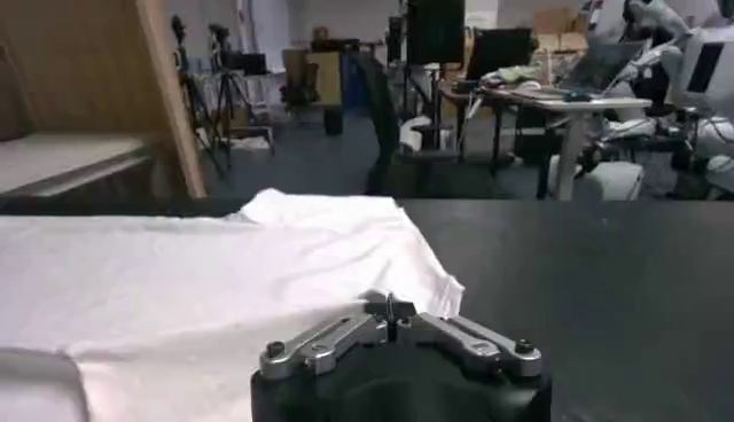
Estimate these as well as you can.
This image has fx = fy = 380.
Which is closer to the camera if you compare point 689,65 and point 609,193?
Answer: Point 689,65.
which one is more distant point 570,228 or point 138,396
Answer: Point 570,228.
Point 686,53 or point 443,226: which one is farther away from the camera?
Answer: Point 686,53.
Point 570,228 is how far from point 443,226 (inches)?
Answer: 5.4 inches.
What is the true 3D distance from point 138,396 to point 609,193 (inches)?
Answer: 106.2 inches.
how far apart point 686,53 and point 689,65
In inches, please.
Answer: 2.1 inches.
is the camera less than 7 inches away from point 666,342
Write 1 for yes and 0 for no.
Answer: 0
